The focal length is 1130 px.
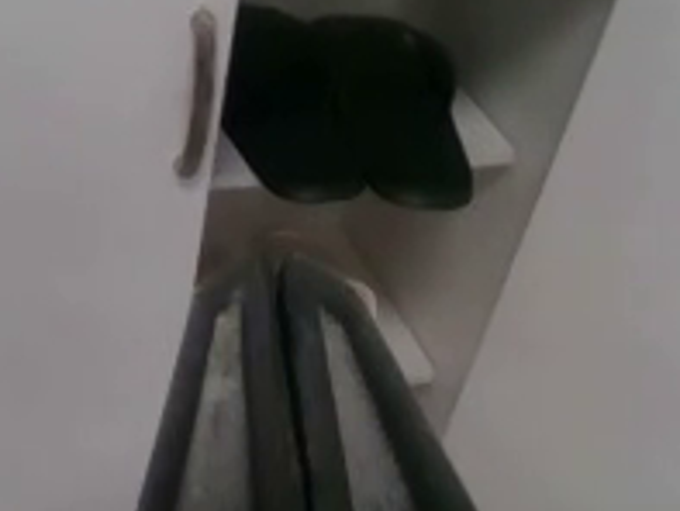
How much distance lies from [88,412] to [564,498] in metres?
0.335

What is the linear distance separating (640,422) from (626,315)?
70mm

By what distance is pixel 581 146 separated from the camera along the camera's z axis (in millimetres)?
681

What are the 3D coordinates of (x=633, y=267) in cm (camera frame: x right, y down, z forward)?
(16.6, 0.8, 68.0)

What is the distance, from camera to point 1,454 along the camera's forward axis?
0.625 metres

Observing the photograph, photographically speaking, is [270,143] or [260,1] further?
[260,1]

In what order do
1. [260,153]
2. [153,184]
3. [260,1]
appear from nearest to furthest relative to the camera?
1. [153,184]
2. [260,153]
3. [260,1]

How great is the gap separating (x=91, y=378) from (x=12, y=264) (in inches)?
3.97

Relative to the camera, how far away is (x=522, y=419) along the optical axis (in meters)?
0.782

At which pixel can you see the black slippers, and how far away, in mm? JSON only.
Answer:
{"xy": [343, 101], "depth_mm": 712}

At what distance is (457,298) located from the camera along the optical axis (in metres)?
0.825

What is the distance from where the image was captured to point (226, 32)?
0.506 meters

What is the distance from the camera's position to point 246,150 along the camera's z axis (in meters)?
0.662

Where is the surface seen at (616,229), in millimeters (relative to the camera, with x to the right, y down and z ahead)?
(156, -14, 682)

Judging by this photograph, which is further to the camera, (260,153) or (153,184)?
(260,153)

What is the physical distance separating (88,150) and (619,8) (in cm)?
29.4

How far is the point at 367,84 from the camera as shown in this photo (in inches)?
28.70

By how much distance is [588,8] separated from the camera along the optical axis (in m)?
0.658
